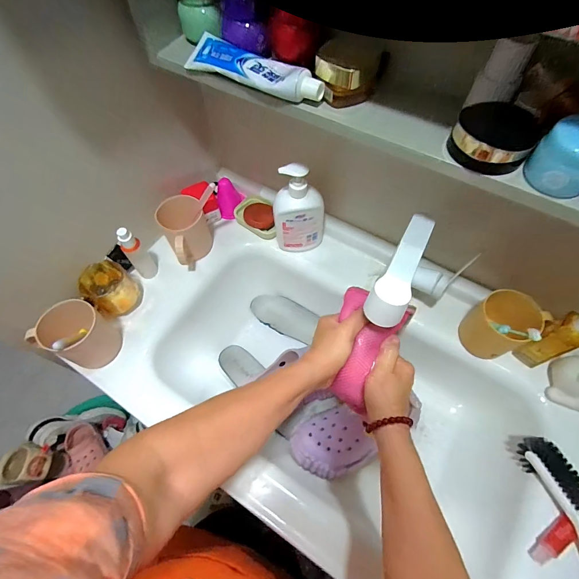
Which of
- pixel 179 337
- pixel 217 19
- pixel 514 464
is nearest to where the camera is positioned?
pixel 217 19

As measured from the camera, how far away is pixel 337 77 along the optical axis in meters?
0.366

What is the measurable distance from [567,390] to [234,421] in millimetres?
489

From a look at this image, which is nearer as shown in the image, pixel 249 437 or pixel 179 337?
pixel 249 437

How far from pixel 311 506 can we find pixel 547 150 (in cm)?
50.7

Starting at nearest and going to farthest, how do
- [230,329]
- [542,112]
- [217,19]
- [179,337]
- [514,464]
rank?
1. [542,112]
2. [217,19]
3. [514,464]
4. [179,337]
5. [230,329]

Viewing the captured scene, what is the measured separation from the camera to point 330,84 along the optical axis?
1.218 ft

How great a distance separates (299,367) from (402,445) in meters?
0.144

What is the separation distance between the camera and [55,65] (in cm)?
42.7

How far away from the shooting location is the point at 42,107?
441 millimetres

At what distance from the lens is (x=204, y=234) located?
68.1cm

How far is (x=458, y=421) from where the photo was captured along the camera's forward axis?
0.604 metres

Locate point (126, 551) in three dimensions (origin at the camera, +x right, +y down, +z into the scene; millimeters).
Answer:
(-102, 164, 207)

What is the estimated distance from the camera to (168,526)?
0.872 ft

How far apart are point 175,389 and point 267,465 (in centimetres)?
25.2

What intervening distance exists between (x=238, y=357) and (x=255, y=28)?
0.565 m

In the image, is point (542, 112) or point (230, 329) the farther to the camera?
point (230, 329)

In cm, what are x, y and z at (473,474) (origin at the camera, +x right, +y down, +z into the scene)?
(30.4, 30.6, 54.5)

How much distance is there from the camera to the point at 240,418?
1.107 feet

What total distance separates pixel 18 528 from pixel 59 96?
509 millimetres

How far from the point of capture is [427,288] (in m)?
0.536

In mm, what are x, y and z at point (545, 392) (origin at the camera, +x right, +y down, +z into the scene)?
(410, 165, 529)
